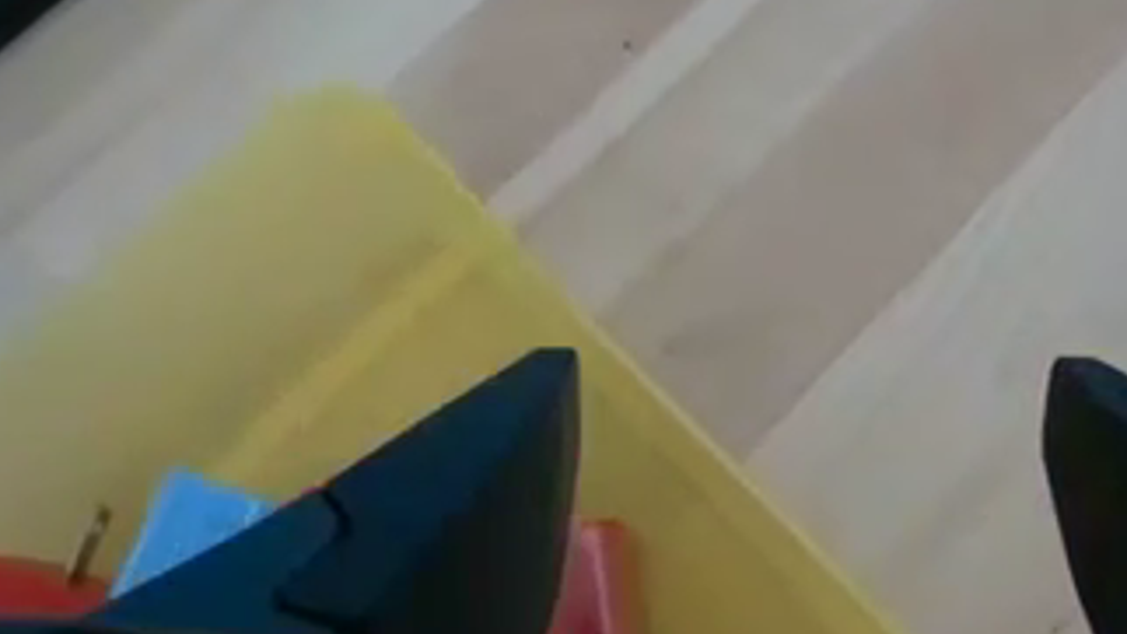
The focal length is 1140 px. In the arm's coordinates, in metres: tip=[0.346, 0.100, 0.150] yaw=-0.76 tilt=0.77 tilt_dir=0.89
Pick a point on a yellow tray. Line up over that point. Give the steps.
Yellow tray: at (323, 295)
Where the gripper would land: (806, 576)
Error right in the picture ≈ -0.121 m
Error up in the picture ≈ 0.070 m
Picture right, in the arm's axes = (cos(yaw), sin(yaw)) = (cos(-0.76), sin(-0.76)) = (0.725, -0.689)
Picture up, in the arm's axes = (-sin(yaw), cos(yaw)) = (0.689, 0.725)
Move = error right × picture right + error up × picture up = -0.121 × (0.725, -0.689) + 0.070 × (0.689, 0.725) = (-0.039, 0.134) m
Target = tip + move = (0.346, 0.100) + (-0.039, 0.134) = (0.307, 0.234) m
Length of the move = √((-0.039)² + 0.134²) = 0.140 m
Lined up already (within 0.02 m)? 0.140 ≥ 0.02, so no
